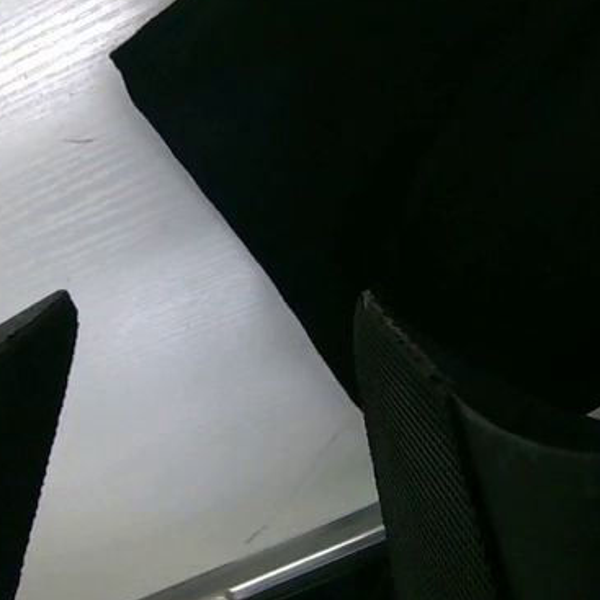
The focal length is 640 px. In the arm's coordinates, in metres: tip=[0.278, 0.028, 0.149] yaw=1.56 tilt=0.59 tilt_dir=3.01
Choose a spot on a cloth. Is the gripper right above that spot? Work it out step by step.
Cloth: pixel (463, 92)
Going straight down, the gripper lands at: (199, 177)
Error right in the picture ≈ 0.114 m
Error up in the picture ≈ 0.037 m
Picture right, in the arm's axes = (cos(yaw), sin(yaw)) = (cos(1.56), sin(1.56)) = (0.011, 1.000)
Picture up, in the arm's axes = (-sin(yaw), cos(yaw)) = (-1.000, 0.011)
Move = error right × picture right + error up × picture up = 0.114 × (0.011, 1.000) + 0.037 × (-1.000, 0.011) = (-0.036, 0.114) m
New position = tip + move = (0.278, 0.028) + (-0.036, 0.114) = (0.242, 0.142) m
Length of the move = √((-0.036)² + 0.114²) = 0.120 m
Lined up (within 0.02 m)? 0.120 ≥ 0.02, so no
